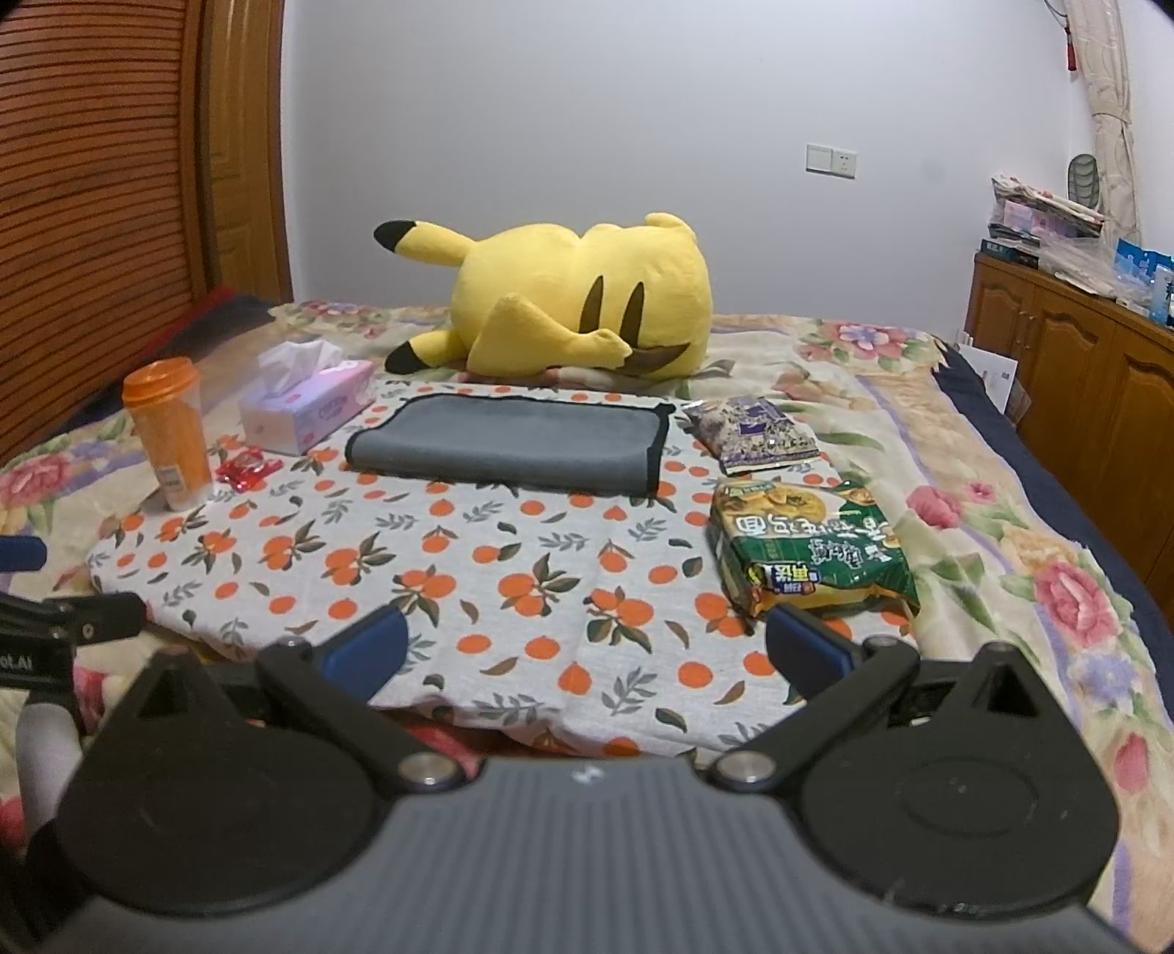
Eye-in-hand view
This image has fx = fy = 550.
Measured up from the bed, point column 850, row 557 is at 3.4 centimeters.
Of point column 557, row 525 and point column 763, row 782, point column 557, row 525 is lower.
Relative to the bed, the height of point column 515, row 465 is 1.9 centimeters.
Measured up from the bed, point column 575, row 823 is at 19.5 centimeters.
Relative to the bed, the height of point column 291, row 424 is 3.8 centimeters.
